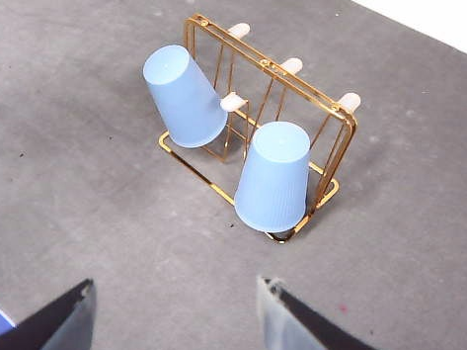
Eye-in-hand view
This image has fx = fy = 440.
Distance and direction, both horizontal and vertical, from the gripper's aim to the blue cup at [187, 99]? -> right: 0.4 cm; up: 0.8 cm
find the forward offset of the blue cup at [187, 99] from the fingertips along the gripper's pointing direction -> approximately 34.5 cm
